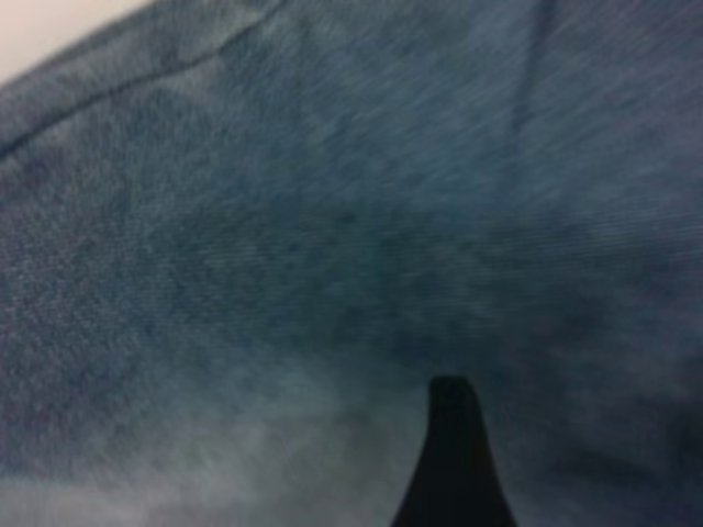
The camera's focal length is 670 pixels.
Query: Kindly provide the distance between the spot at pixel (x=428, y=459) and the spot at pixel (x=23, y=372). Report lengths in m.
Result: 0.098 m
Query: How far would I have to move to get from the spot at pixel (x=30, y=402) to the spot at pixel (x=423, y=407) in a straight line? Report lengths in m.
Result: 0.085 m
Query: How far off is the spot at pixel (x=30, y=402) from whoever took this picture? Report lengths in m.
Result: 0.147 m
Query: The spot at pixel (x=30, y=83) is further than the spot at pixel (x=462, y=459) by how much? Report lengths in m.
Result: 0.058 m
